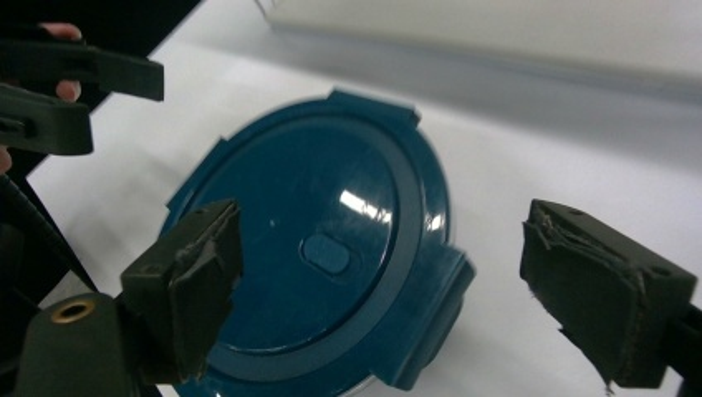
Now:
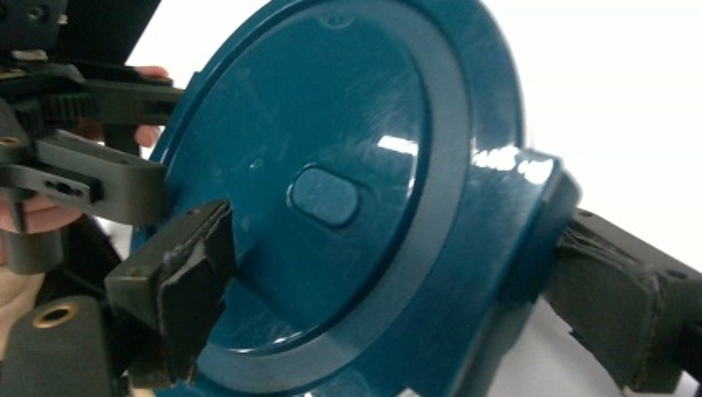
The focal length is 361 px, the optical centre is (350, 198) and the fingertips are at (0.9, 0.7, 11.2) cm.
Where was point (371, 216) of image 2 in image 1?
[357, 270]
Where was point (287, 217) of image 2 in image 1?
[295, 261]
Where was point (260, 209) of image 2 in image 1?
[277, 255]
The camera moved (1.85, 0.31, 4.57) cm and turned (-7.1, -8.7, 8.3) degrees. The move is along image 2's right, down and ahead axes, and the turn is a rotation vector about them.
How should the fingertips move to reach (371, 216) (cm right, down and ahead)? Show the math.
In image 1: (357, 270)
Lens distortion: small
Without the rotation = (357, 270) rotated by (7.1, 8.7, -8.3) degrees = (419, 220)
Disparity in x = 419 - 371 = 48 px
Pixels from centre = 419 - 350 = 69 px
Depth = (focal length * move right - pixels from centre * move ahead) / disparity = (361 * 1.85 - 69 * 4.57) / 48 = (667.85 - 315.33) / 48 = 352.52 / 48 = 7.3 cm
Right of the camera = (x - centre x) * depth / focal length = (371 - 350) * 7.3 / 361 = 0.4 cm
Down from the camera = (y - centre y) * depth / focal length = (216 - 198) * 7.3 / 361 = 0.4 cm
From the fingertips = (right, down, depth) - fingertips = (0.4, 0.4, 7.3) - (0.9, 0.7, 11.2) = (-0.5, -0.3, -3.9) cm
If I closed now, would that point be between the fingertips? maybe
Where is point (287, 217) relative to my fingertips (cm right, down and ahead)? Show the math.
In image 1: (295, 261)
Lens distortion: small
Without the rotation = (295, 261) rotated by (7.1, 8.7, -8.3) degrees = (357, 218)
Disparity in x = 357 - 287 = 70 px
Pixels from centre = 357 - 350 = 7 px
Depth = (focal length * move right - pixels from centre * move ahead) / disparity = (361 * 1.85 - 7 * 4.57) / 70 = (667.85 - 31.99) / 70 = 635.86 / 70 = 9.1 cm
Right of the camera = (x - centre x) * depth / focal length = (287 - 350) * 9.1 / 361 = -1.6 cm
Down from the camera = (y - centre y) * depth / focal length = (217 - 198) * 9.1 / 361 = 0.5 cm
From the fingertips = (right, down, depth) - fingertips = (-1.6, 0.5, 9.1) - (0.9, 0.7, 11.2) = (-2.5, -0.2, -2.1) cm
If I closed now, would that point be between the fingertips? maybe
